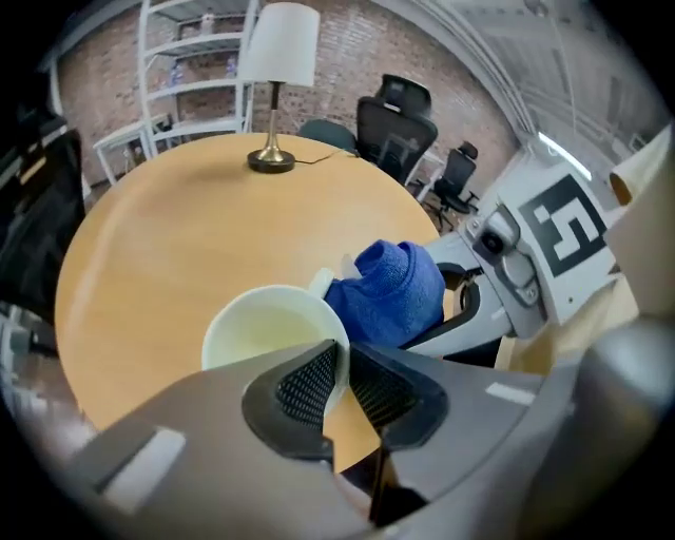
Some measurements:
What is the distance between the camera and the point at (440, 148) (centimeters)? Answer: 218.6
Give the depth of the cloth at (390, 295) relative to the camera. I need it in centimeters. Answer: 9.5
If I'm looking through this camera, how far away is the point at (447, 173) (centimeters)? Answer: 186.7
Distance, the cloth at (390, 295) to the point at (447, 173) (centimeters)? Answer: 270.8
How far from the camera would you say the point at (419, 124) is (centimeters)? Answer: 59.6
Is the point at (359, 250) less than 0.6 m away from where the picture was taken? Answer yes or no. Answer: yes
